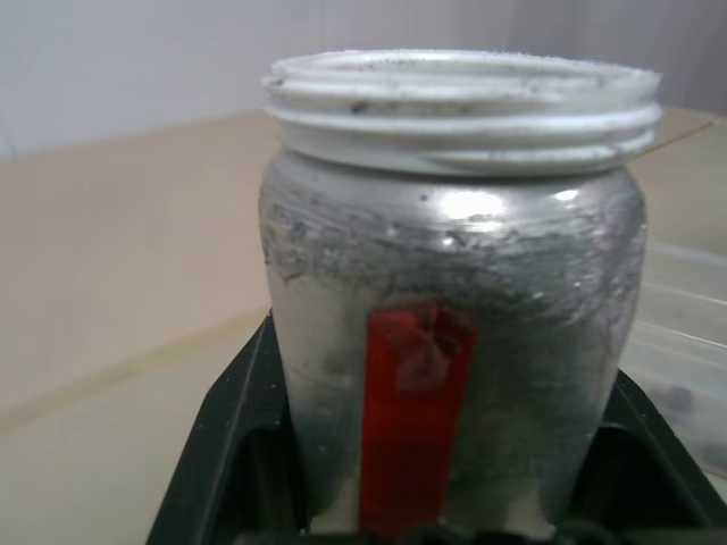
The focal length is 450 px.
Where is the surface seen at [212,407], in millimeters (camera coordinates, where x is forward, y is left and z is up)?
(62, 21, -18)

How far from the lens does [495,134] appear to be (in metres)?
0.05

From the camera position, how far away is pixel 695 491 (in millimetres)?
55

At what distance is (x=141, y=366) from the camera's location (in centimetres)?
20.0

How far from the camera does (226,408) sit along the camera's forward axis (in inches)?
2.42

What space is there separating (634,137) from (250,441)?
65 mm

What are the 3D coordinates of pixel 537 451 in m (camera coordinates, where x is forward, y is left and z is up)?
(0.057, -0.022, -0.023)

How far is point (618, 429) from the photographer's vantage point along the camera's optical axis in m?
0.06

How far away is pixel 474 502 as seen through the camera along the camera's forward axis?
0.193ft

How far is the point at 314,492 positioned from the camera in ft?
0.21

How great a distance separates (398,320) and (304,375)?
0.01m

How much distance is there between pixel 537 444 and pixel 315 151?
4.7 centimetres

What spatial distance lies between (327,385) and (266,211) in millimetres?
24

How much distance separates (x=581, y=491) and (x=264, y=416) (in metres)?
0.05

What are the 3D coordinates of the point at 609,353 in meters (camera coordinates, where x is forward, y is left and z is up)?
(0.056, -0.031, -0.010)

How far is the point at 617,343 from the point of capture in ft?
0.19

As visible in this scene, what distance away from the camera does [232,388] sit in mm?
65
